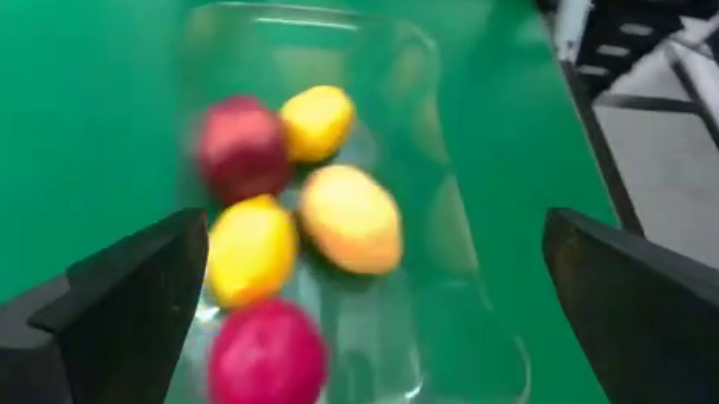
depth at the yellow lemon near (317, 111) (metres): 0.368
range to the red apple near (244, 158) (metres): 0.315
true distance the yellow lemon near (317, 111) to the red apple near (244, 158) (metres): 0.076
object width the red apple near (244, 158) (metres): 0.056
the pale yellow fruit near (351, 219) physical width (metres): 0.064
